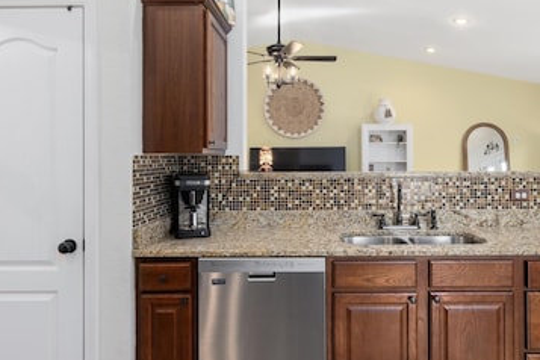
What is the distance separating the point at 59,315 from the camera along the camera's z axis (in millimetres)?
2400

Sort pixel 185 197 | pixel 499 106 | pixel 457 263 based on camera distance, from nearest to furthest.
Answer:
pixel 457 263 < pixel 185 197 < pixel 499 106

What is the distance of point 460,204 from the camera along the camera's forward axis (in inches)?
114

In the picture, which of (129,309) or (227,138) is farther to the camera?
(227,138)

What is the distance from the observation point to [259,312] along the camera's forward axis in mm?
2383

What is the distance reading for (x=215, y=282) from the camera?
2390 millimetres

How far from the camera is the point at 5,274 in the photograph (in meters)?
2.40

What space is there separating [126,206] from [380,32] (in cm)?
468

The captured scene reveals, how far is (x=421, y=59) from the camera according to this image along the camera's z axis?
725cm

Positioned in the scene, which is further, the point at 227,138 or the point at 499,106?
the point at 499,106

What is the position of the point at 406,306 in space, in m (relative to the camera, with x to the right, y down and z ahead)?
(0.63, 0.58, 2.34)

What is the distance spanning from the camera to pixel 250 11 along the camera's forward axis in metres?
5.69

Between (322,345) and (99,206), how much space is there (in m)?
1.20

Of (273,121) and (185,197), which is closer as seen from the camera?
(185,197)

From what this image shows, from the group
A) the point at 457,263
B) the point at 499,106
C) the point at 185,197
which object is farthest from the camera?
the point at 499,106

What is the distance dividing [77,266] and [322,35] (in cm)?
536

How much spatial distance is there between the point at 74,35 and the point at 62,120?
0.38m

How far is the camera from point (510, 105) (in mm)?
7354

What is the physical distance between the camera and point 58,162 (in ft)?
7.77

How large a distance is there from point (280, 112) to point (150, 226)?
5.03 meters

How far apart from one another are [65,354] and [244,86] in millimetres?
1615

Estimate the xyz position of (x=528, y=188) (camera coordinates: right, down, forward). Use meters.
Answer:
(1.50, 0.05, 2.85)

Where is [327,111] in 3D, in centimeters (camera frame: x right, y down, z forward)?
(86, -102, 745)
